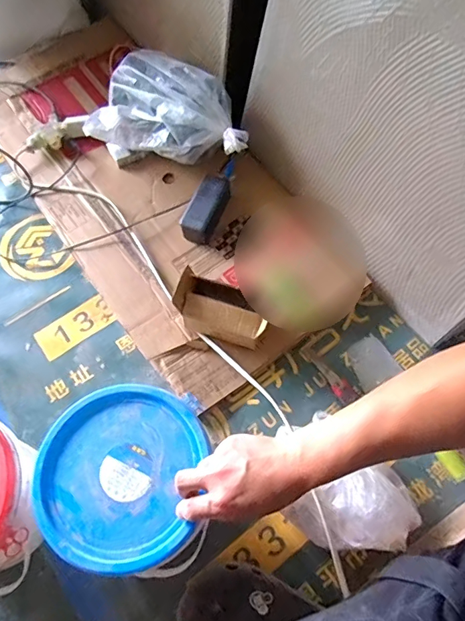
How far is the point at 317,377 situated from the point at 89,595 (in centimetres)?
48.1

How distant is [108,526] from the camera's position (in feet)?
1.65

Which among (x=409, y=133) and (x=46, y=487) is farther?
(x=409, y=133)

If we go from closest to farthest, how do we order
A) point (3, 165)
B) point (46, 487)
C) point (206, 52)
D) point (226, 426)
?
point (46, 487) < point (226, 426) < point (206, 52) < point (3, 165)

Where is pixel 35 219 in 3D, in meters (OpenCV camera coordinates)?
(-0.404, -0.187, 0.908)

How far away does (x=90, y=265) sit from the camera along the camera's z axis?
2.741 feet

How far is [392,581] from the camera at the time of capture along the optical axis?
1.286 ft

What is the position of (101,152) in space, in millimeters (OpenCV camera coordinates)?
(-283, -341, 955)

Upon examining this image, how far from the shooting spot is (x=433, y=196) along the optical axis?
2.197ft

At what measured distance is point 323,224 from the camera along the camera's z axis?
832 millimetres

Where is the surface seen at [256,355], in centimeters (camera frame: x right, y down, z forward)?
(4.3, 8.1, 79.1)

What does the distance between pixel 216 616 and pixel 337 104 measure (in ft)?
2.57

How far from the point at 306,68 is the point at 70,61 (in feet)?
2.08

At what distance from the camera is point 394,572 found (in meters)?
0.41

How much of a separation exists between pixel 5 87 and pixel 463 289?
1.08 m

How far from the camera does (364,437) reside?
1.359 feet

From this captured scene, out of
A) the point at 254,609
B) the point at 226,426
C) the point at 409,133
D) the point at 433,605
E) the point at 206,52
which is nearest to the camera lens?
the point at 433,605

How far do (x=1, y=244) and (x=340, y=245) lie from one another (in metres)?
0.67

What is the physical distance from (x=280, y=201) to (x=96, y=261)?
1.218ft

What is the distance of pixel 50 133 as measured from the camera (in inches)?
36.80

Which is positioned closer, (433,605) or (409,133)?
(433,605)

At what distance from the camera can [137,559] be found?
478mm

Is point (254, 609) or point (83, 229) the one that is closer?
point (254, 609)
